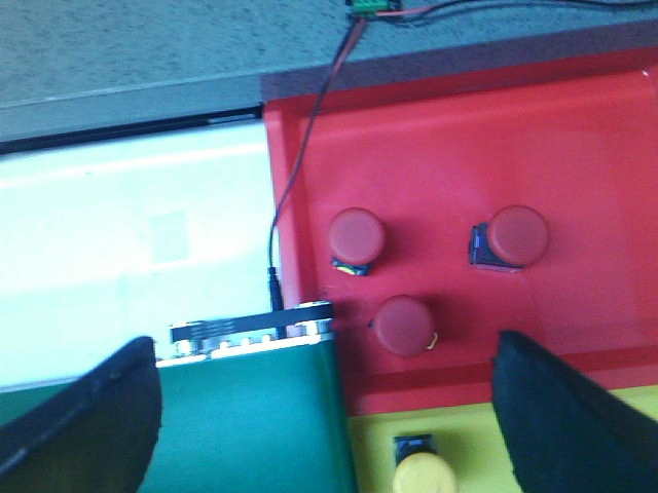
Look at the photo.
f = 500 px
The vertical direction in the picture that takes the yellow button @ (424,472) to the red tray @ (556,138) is up.
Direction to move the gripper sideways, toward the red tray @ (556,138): right.
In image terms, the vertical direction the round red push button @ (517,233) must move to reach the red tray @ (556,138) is up.
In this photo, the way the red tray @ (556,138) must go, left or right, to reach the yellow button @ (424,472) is left.
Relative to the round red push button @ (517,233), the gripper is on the left.
